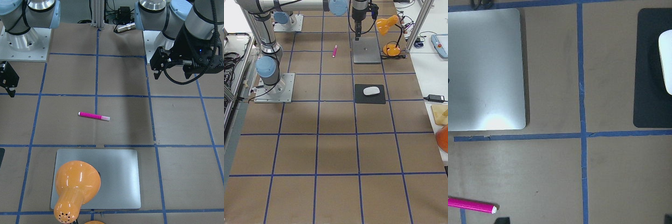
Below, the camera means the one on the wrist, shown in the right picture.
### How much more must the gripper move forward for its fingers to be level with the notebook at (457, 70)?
0.320 m.

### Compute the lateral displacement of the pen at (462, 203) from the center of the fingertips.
Left 0.220 m.

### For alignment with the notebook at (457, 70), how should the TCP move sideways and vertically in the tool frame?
Left 0.214 m / up 0.134 m.

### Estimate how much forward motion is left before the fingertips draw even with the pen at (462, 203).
0.329 m.

